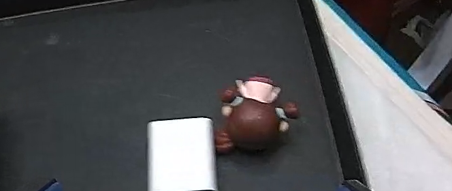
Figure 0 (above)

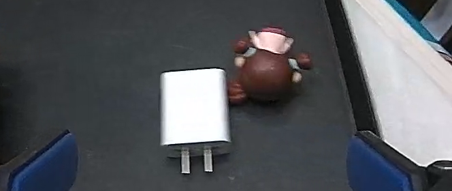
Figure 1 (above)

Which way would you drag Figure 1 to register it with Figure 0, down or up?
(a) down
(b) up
(a) down

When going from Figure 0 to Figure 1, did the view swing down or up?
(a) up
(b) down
(b) down

